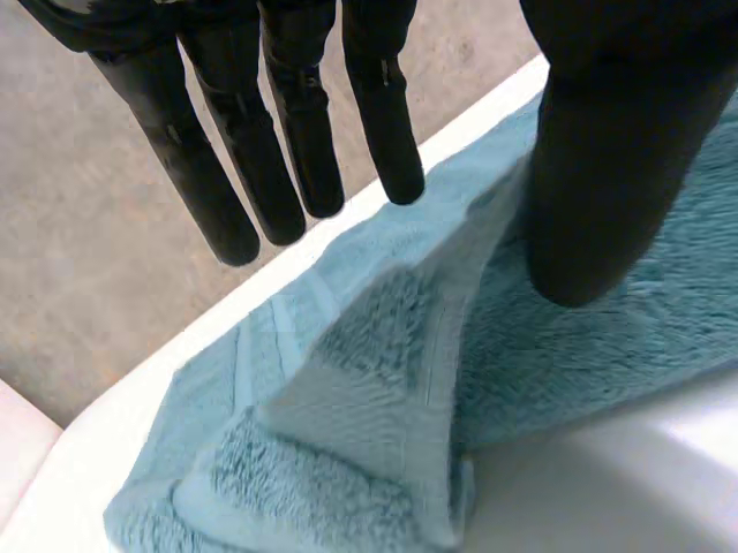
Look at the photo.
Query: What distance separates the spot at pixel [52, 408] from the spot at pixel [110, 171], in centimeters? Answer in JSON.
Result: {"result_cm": 32.0}
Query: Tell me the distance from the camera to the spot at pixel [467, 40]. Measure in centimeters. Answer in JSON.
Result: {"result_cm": 68.4}
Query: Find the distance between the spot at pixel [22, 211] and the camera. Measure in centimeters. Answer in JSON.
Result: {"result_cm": 53.8}
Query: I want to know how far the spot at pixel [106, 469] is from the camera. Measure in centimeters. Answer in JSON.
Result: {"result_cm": 37.4}
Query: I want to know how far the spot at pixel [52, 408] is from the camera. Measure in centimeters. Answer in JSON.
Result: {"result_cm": 58.8}
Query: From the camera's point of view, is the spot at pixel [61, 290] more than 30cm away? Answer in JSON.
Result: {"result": true}
